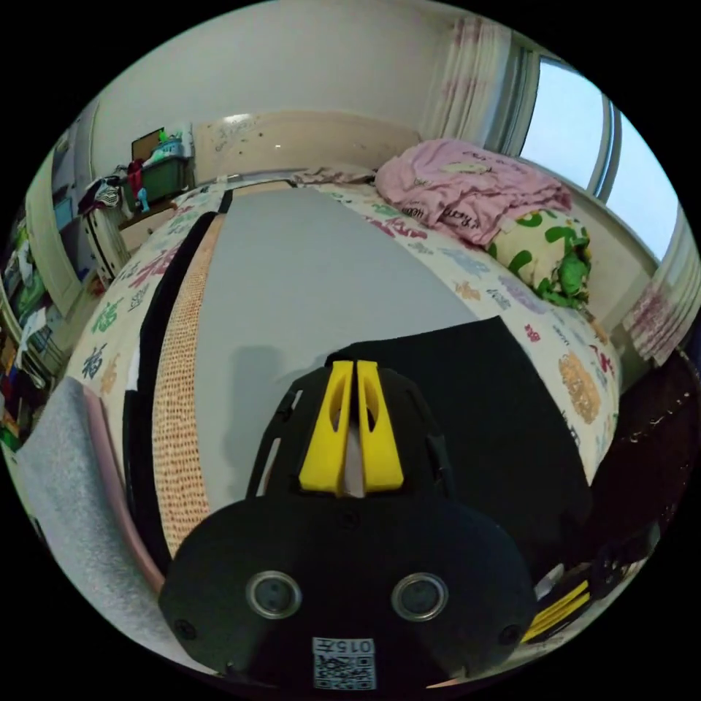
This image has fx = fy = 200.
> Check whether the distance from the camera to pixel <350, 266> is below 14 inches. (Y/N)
N
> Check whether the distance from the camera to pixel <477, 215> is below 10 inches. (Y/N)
N
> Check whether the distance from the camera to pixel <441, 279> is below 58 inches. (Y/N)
Y
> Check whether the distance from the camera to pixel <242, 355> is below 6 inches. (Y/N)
N
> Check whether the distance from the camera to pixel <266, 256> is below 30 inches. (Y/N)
Y
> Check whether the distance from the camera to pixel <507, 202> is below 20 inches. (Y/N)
N
